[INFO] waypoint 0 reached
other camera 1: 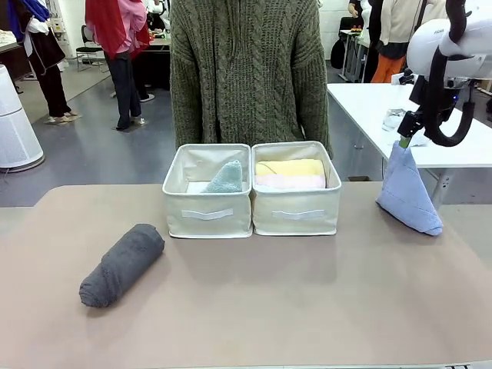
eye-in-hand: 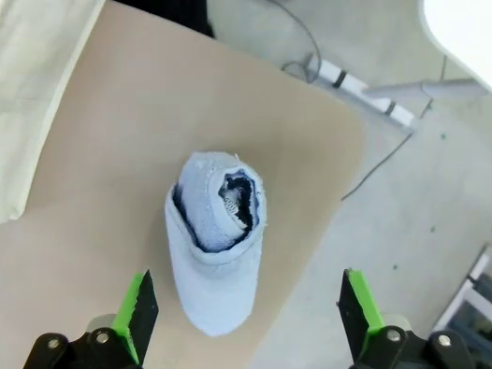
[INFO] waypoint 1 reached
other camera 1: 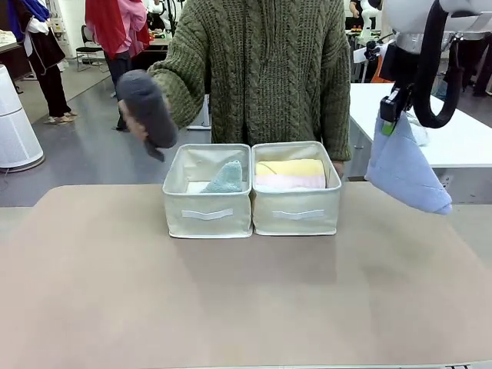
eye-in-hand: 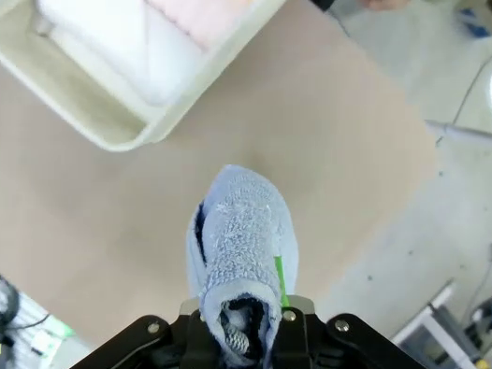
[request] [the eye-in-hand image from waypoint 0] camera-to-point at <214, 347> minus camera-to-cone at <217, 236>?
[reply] Relative to the cone at <217, 236>, the point at <214, 347> is further back by 21.8 cm.
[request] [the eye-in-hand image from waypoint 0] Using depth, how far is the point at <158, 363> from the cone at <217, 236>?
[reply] The segment joining the point at <158, 363> and the cone at <217, 236> has a length of 31.3 cm.
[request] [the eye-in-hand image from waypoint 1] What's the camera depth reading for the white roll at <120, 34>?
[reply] The white roll at <120, 34> has a depth from the camera of 29.2 cm.
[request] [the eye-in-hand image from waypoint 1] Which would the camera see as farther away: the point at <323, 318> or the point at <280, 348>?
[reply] Given the point at <323, 318> and the point at <280, 348>, the farther one from the lens is the point at <323, 318>.
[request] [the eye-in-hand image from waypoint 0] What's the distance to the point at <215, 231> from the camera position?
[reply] The point at <215, 231> lies at roughly 15.9 cm from the camera.
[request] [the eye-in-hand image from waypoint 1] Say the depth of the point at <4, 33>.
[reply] Measured from the camera, the point at <4, 33> is 25.9 cm away.
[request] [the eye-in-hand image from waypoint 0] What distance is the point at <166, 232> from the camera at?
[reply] Looking through the camera, the point at <166, 232> is about 34.5 cm away.
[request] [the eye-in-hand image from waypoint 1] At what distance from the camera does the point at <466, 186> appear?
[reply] Seen from the camera, the point at <466, 186> lies at a depth of 148.9 cm.
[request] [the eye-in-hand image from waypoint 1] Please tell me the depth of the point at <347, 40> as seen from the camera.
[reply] Judging by eye, the point at <347, 40> is 39.7 cm from the camera.
